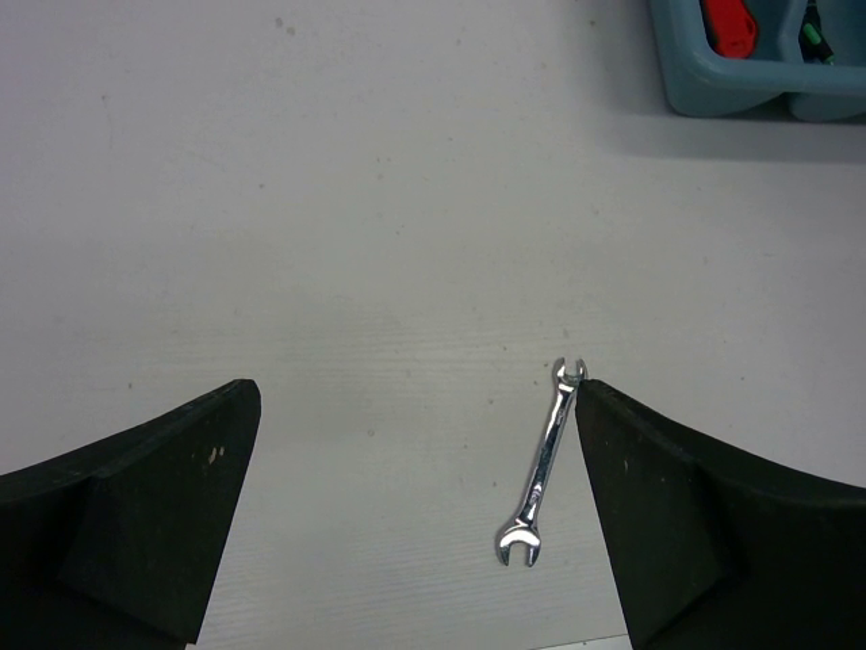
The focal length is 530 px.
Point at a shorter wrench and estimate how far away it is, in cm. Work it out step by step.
Pixel: (521, 531)
Edges: (519, 542), (565, 369)
Apparent span = √((565 - 519)² + (542 - 369)²) = 179 px
True span ≈ 12.3 cm
Depth = focal length × true span / apparent span = 530 × 12.3 / 179 = 36.4 cm
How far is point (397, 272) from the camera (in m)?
0.38
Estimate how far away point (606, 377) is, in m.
0.39
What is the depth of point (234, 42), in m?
0.39
